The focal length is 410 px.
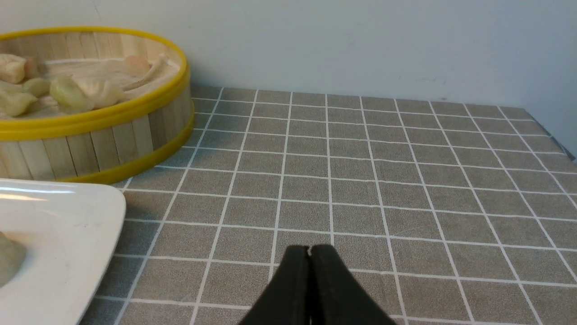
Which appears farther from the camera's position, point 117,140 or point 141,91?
point 141,91

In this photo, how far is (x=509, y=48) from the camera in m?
0.53

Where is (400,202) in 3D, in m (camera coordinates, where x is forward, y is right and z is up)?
(0.385, 0.105, -0.034)

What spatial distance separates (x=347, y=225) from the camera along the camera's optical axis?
355mm

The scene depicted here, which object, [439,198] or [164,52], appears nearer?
[439,198]

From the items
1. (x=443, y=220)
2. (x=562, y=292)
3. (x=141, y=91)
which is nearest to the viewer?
(x=562, y=292)

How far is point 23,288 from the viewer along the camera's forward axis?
0.914 ft

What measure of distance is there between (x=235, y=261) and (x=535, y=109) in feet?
1.64

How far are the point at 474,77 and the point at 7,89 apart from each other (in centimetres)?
55.8

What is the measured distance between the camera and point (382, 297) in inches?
11.56

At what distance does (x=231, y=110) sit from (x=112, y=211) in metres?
0.23

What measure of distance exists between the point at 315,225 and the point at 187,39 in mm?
330

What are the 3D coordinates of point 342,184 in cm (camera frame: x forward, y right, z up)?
(40.2, 5.3, -1.8)

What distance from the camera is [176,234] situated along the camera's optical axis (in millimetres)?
336

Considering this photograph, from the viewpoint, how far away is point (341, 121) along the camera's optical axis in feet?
1.66

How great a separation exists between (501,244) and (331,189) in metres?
0.15

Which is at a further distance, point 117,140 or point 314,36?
point 314,36

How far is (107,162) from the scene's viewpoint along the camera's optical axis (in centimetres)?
37.3

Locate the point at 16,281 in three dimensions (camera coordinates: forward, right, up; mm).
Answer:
(282, -188, -80)

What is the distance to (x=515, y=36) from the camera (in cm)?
52.3

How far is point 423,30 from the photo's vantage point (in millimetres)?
523

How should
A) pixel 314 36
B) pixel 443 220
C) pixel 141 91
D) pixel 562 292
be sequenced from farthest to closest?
pixel 314 36
pixel 141 91
pixel 443 220
pixel 562 292

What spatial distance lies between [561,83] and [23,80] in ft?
2.23
